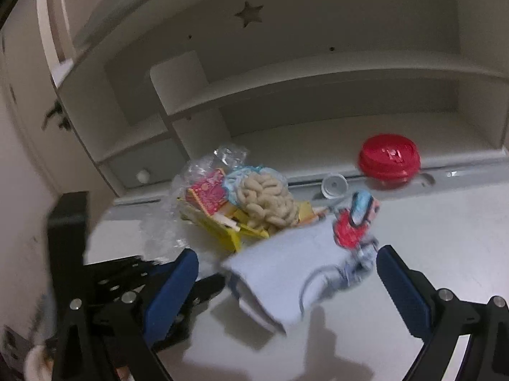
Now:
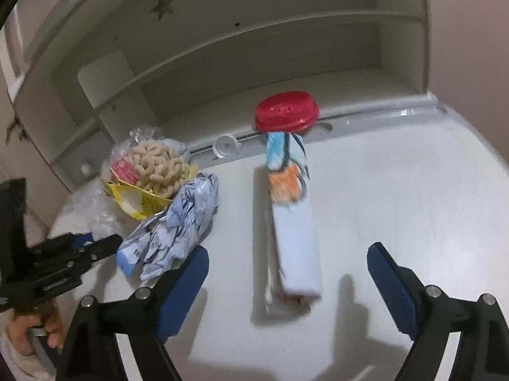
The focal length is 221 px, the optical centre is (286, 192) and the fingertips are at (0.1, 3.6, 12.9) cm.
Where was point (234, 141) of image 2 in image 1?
[345, 182]
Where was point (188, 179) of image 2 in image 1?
[298, 219]
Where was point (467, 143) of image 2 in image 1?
out of view
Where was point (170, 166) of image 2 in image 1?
[291, 208]
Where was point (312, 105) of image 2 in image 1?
[416, 155]
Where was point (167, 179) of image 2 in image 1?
[286, 221]
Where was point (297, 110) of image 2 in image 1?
[404, 158]
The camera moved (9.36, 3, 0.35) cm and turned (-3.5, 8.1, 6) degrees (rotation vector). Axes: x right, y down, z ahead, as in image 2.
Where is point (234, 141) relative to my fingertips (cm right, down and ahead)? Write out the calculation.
Same point in image 1: (345, 182)
Lens distortion: small
Corrected for the turn = (345, 182) rotated by (3.5, -8.1, -6) degrees = (311, 164)
Parallax in x = 311 - 234 = 77 px
Pixels from centre = 311 - 286 = 25 px
Depth = (focal length * move right - pixels from centre * move ahead) / parallax = (221 * 9.36 - 25 * 0.35) / 77 = (2068.56 - 8.75) / 77 = 2059.81 / 77 = 26.8 cm
Right of the camera: about -6.6 cm
Down from the camera: about -6.5 cm
From the fingertips = (right, down, depth) - fingertips = (-6.6, -6.5, 26.8) - (0.1, 3.6, 12.9) = (-6.7, -10.1, 13.9) cm
Between the fingers? no
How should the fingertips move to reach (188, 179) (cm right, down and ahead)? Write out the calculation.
Same point in image 1: (298, 219)
Lens distortion: too large to triangulate
Estimated depth: about 21.4 cm
Right of the camera: about -10.3 cm
Down from the camera: about -1.4 cm
From the fingertips = (right, down, depth) - fingertips = (-10.3, -1.4, 21.4) - (0.1, 3.6, 12.9) = (-10.4, -5.0, 8.5) cm
Between the fingers? no
